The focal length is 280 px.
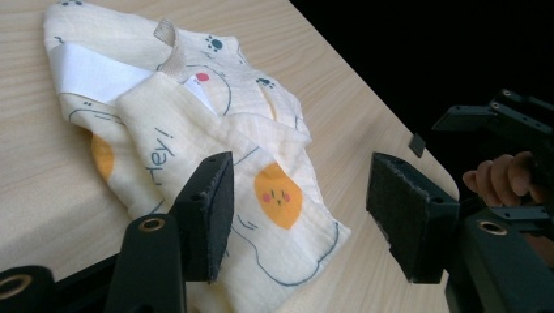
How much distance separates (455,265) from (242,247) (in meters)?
0.089

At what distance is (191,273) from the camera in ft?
0.236

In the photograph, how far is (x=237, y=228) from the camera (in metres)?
0.135

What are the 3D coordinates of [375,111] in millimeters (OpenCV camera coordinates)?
(125, -58, 360)

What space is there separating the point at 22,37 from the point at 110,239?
127 millimetres

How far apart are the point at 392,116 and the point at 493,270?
0.357 meters

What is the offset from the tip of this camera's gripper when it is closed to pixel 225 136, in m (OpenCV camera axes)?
(-0.038, -0.019, 0.043)

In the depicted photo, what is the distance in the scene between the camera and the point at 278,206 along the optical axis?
0.153 meters

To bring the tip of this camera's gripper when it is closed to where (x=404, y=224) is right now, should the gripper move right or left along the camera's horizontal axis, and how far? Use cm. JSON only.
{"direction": "right", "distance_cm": 2.6}

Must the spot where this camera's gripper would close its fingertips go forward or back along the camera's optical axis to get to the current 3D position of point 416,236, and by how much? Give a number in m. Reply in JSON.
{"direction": "back", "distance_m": 0.041}

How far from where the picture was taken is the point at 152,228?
0.064 m

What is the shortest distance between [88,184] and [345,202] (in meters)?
0.178

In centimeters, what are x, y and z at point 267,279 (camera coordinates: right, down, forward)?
(-0.5, 5.9, 13.5)

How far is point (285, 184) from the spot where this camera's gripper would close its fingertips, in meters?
0.049

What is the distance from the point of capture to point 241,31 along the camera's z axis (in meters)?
0.289

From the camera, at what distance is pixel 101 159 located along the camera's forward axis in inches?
5.36

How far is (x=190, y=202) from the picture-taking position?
0.224 feet

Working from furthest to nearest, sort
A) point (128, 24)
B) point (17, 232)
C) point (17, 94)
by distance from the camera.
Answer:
point (128, 24), point (17, 94), point (17, 232)

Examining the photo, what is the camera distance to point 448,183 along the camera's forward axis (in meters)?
0.367

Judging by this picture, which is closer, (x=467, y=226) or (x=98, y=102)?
(x=467, y=226)

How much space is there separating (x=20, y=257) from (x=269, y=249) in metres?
0.101

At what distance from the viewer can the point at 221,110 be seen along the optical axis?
168 mm

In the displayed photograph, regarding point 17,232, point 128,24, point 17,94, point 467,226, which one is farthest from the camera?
point 128,24

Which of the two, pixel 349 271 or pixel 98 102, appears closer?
pixel 98 102

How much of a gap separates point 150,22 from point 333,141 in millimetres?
181

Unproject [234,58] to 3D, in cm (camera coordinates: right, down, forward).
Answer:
(-3.7, -8.5, 24.3)
